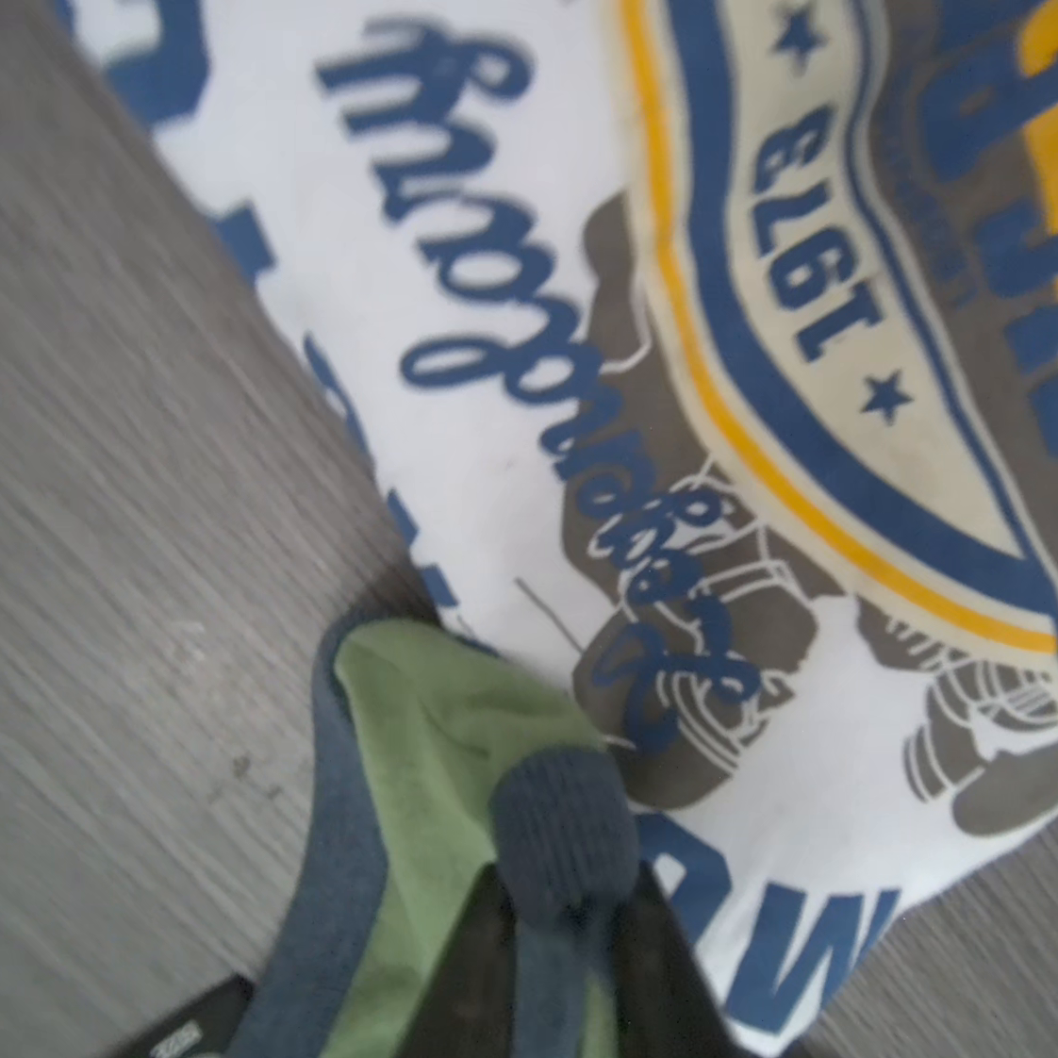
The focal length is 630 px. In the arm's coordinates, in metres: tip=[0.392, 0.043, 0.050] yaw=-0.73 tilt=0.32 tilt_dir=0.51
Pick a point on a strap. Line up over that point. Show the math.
Strap: pixel (564, 814)
Where the gripper would land: (542, 916)
Gap right in the image ≈ 0.001 m
Gap up in the image ≈ 0.021 m
Image right, in the arm's axes = (cos(yaw), sin(yaw)) = (cos(-0.73), sin(-0.73)) = (0.745, -0.667)
Image up, in the arm's axes = (-sin(yaw), cos(yaw)) = (0.667, 0.745)
Move = gap right · image right + gap up · image up = 0.001 · (0.745, -0.667) + 0.021 · (0.667, 0.745) = (0.015, 0.015) m
Target = tip + move = (0.392, 0.043) + (0.015, 0.015) = (0.407, 0.058) m
Distance to move = √(0.015² + 0.015²) = 0.021 m
Already lined up (within 0.02 m)? 0.021 ≥ 0.02, so no
